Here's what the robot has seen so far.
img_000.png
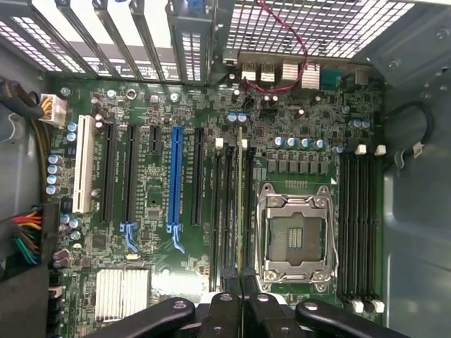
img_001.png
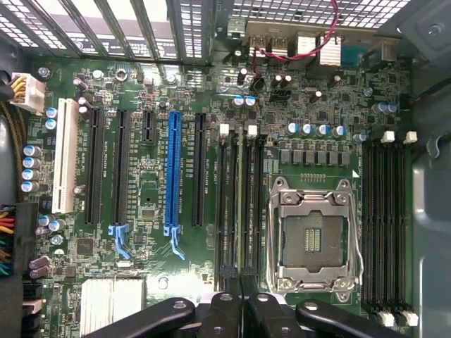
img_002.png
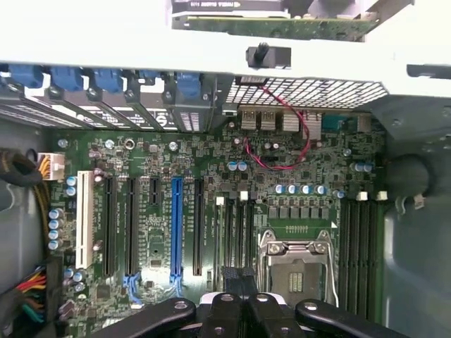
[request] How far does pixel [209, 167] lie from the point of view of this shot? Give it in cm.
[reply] 26.6 centimetres
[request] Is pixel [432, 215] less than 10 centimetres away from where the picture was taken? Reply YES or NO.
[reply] NO
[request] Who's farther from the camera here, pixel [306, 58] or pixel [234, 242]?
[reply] pixel [234, 242]
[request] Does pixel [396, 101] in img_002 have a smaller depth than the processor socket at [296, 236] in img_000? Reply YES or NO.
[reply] YES
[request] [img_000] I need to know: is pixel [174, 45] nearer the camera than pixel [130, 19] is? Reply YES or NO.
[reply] NO
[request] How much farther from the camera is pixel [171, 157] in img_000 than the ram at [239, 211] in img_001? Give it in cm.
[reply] 3.7 centimetres
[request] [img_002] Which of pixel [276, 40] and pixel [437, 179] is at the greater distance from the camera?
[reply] pixel [437, 179]
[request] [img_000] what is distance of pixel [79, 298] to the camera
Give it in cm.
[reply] 24.9 centimetres
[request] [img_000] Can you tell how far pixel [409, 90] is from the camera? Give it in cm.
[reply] 24.0 centimetres
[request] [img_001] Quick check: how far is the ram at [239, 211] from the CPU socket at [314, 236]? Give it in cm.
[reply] 6.6 centimetres
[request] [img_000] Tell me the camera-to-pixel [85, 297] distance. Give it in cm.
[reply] 24.9 centimetres
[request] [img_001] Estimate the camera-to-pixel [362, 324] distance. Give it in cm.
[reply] 8.2 centimetres
